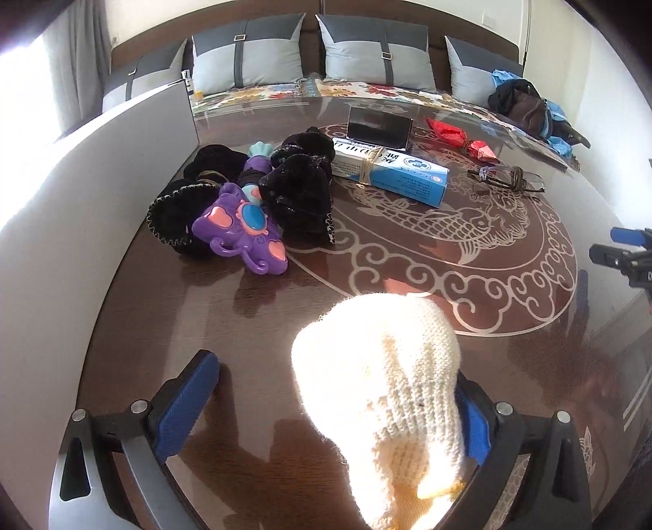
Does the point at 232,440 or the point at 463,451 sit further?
the point at 232,440

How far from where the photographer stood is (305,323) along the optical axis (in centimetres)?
12.7

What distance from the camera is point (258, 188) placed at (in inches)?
5.50

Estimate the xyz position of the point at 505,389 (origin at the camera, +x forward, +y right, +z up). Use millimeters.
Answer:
(100, 102, -58)

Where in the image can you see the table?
[469, 261]

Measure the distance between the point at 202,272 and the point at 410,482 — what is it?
15.6 cm

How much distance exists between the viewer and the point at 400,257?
0.504 feet

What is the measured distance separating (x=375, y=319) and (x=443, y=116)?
0.51 metres

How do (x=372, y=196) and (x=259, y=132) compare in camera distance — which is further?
(x=259, y=132)

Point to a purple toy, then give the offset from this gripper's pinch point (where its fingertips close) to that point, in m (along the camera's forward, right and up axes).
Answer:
(241,235), offset (-0.009, -0.039, 0.059)

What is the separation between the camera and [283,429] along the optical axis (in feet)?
0.32

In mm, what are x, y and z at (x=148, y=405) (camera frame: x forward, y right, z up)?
(64, -58, -42)

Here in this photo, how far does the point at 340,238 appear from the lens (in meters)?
0.16

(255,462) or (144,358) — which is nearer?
(255,462)

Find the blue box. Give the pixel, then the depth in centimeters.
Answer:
[393,173], 17.8 centimeters

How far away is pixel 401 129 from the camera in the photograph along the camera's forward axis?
0.590 feet

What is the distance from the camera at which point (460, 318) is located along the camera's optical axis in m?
0.13

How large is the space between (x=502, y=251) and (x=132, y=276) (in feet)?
0.92

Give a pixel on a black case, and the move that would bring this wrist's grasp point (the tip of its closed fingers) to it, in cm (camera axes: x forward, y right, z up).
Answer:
[379, 129], offset (5.7, 5.4, 17.1)

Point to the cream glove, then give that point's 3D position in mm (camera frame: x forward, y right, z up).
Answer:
(381, 391), at (74, 20, -35)

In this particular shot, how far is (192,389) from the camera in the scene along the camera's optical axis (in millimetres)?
82

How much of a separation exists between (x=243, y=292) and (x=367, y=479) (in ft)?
0.37
